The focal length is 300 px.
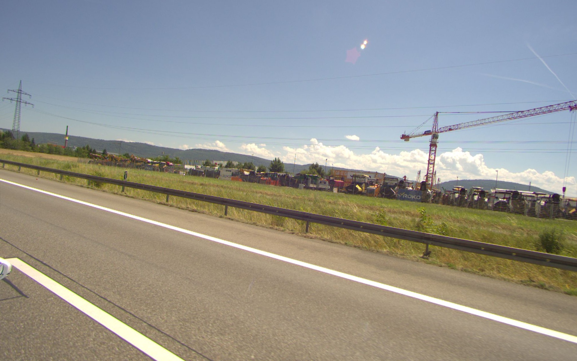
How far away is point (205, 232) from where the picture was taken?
836cm

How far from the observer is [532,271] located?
366 inches

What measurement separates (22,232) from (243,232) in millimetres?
5172

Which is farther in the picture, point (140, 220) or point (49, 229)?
point (140, 220)

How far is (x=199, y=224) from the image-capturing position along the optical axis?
964 cm

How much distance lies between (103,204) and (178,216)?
3.13 m

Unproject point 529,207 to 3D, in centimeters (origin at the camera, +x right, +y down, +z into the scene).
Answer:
(3695, 273, 4574)

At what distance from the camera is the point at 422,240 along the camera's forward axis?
8616 millimetres

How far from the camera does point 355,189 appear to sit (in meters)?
54.5

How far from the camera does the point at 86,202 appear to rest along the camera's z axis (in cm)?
1148

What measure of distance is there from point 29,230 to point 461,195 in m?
49.1

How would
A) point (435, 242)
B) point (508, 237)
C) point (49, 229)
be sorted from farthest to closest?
1. point (508, 237)
2. point (435, 242)
3. point (49, 229)

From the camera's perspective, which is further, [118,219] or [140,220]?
[140,220]

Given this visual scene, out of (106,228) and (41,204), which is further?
(41,204)

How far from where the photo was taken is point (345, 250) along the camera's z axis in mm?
8411

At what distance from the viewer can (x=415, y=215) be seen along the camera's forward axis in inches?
622

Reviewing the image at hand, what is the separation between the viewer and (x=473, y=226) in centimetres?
1237

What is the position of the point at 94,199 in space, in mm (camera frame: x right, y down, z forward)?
(-8368, 452, 12709)

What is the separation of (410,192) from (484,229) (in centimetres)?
3481

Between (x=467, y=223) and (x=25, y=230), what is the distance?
45.5ft

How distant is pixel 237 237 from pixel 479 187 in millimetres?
52930

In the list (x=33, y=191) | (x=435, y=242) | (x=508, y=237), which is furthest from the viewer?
(x=33, y=191)

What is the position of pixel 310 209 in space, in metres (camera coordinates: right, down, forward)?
(0.89, 0.86, 12.70)
